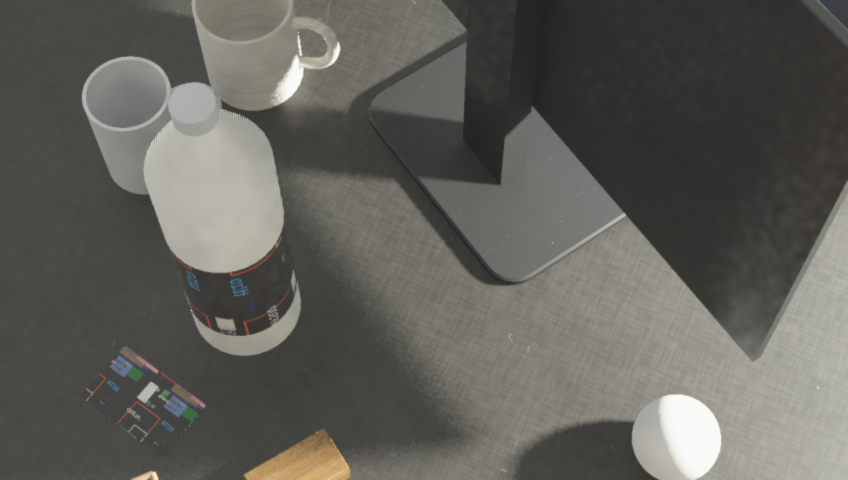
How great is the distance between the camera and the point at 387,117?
1271mm

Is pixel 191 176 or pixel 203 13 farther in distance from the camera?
pixel 203 13

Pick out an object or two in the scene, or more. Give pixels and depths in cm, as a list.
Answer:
- ball (676,438): 108.2 cm
- mug (128,105): 124.3 cm

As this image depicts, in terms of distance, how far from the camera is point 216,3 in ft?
4.136

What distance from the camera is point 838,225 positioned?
48.54 inches

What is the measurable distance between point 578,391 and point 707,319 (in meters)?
0.125

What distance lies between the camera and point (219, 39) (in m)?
1.197

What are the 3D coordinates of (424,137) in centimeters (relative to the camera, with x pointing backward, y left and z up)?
(-126.2, 0.0, 8.8)

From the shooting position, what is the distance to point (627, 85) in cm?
99.2

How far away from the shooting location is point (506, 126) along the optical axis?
45.46 inches

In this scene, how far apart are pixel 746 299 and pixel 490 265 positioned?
0.258 metres

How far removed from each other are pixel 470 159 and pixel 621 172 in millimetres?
204

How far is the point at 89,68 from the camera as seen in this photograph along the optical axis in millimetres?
1307

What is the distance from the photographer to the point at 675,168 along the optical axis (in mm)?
997

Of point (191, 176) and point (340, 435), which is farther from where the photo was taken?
point (340, 435)

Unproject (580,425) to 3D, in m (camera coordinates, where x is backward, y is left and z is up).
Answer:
(-1.154, -0.123, -0.146)

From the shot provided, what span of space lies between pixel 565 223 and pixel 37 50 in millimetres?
498

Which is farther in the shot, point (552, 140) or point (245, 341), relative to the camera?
point (552, 140)
